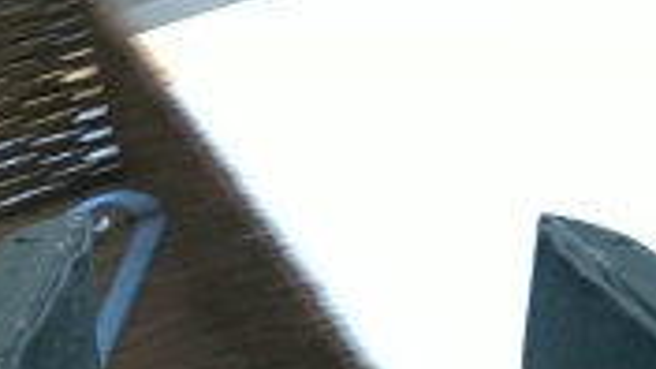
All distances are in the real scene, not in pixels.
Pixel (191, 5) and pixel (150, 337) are 1416 mm apart.
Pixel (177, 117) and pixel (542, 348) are 186 mm apart.
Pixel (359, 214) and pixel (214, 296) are 105 mm apart.
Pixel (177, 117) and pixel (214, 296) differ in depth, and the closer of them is pixel (177, 117).
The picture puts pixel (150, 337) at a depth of 331 mm.
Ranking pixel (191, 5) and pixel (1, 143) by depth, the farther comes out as pixel (191, 5).
